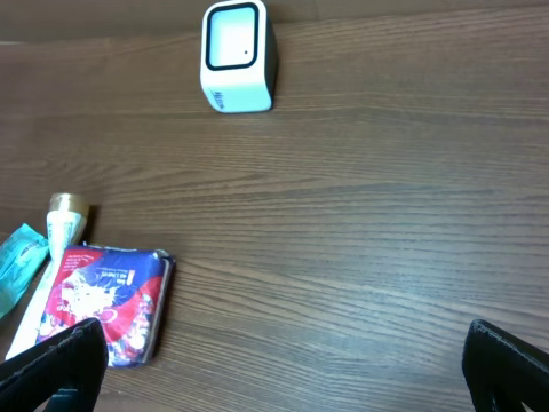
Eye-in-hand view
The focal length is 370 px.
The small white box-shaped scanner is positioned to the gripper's left.
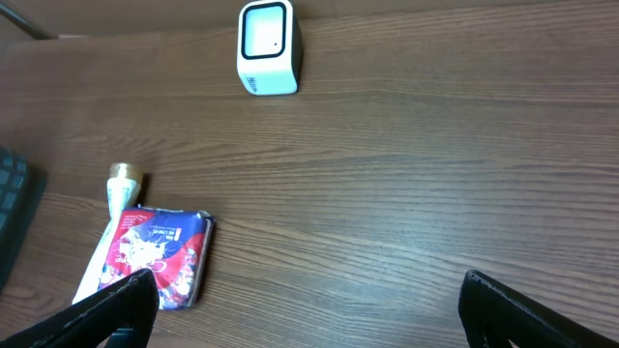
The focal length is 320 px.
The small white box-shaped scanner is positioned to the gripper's left.
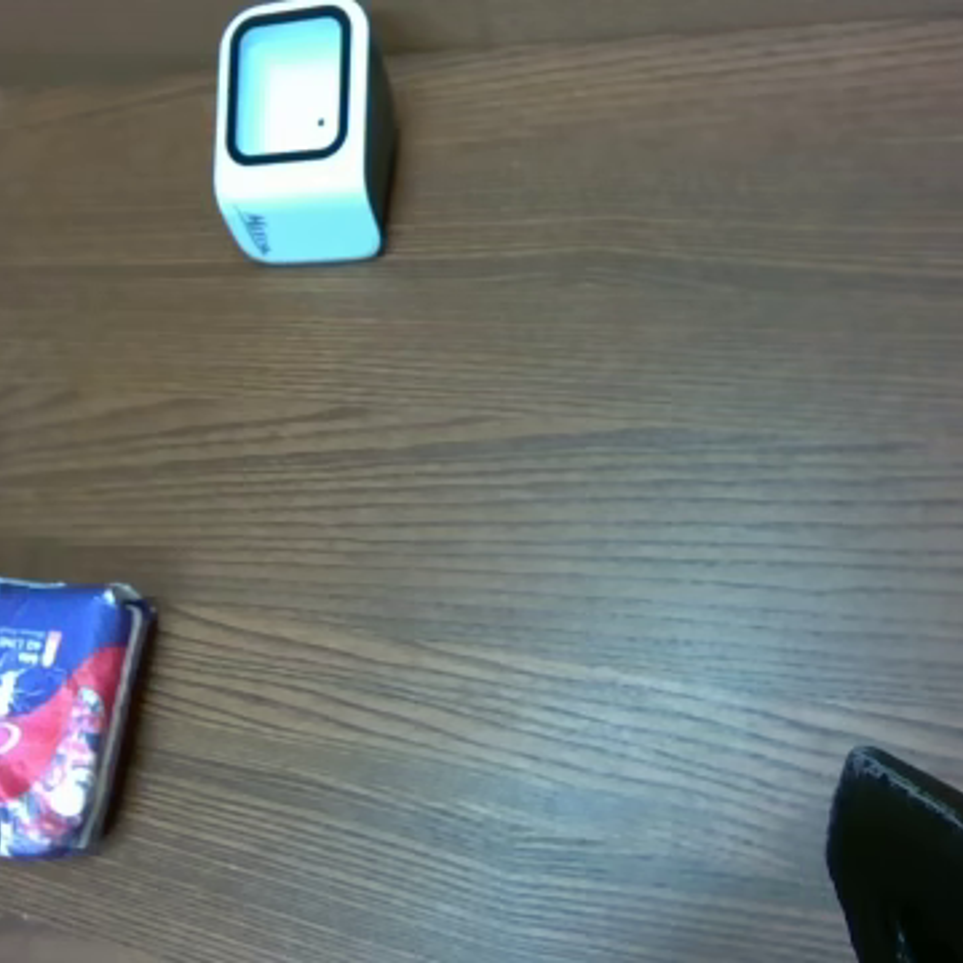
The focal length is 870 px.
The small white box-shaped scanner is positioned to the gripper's left.
